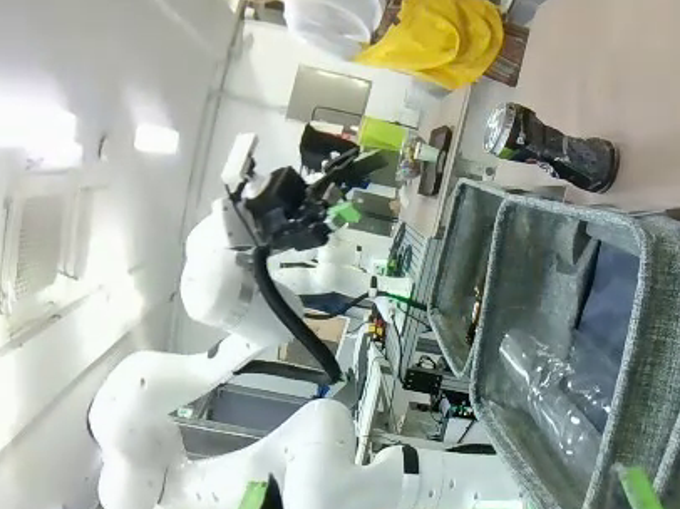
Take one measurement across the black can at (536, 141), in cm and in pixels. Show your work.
Physical span ≈ 13.9 cm
Edges: (488, 123), (616, 171)
Span in pixels = √((616 − 488)² + (171 − 123)²) = 137 px
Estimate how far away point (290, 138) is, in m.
5.803
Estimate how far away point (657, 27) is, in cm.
52.9
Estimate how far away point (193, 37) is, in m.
4.357
